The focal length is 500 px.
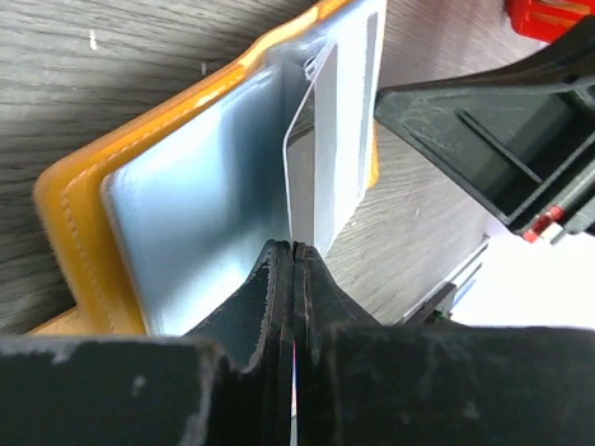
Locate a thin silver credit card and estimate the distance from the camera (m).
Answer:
(309,148), 0.156 m

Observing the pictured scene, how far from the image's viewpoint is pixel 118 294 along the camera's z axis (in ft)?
0.386

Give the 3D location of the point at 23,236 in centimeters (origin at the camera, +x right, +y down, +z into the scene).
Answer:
(-5.7, 0.3, 10.4)

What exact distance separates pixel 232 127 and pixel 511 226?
148mm

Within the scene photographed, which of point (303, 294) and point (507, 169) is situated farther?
point (507, 169)

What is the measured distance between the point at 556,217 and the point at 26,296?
20.6 cm

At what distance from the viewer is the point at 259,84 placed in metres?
0.135

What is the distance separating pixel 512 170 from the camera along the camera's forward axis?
222 millimetres

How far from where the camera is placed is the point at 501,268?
73.1 centimetres

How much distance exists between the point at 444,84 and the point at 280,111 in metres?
0.093

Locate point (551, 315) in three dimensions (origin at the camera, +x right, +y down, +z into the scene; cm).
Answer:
(35.8, 13.1, 70.4)

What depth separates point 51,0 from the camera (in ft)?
0.301

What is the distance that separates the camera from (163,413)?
3.2 cm

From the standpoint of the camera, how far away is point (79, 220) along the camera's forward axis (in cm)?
10.1

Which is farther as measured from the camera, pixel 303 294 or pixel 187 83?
pixel 187 83

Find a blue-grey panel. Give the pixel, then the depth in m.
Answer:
[193,186], 0.124 m

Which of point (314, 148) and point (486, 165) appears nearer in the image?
point (314, 148)

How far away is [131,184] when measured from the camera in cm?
10.6

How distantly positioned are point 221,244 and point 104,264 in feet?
0.125
